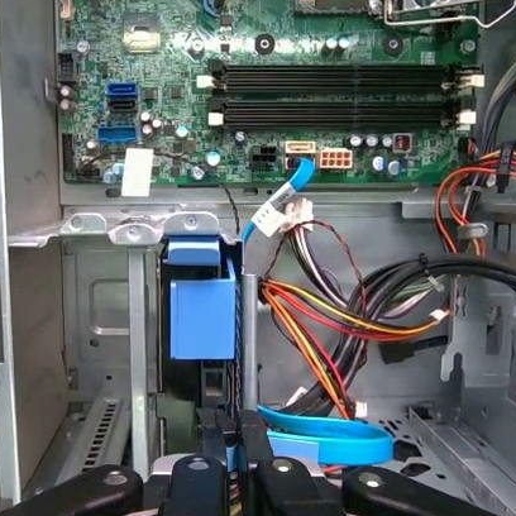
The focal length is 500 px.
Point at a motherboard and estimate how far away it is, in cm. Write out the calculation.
Position in the image: (239, 53)
Edges: (58, 58), (476, 58)
Apparent size = 476 − 58 = 418 px
True size ≈ 23.9 cm
Distance = focal length × true size / apparent size = 500 × 23.9 / 418 = 28.6 cm
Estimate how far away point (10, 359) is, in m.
0.153
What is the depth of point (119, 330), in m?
0.317
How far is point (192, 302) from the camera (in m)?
0.160
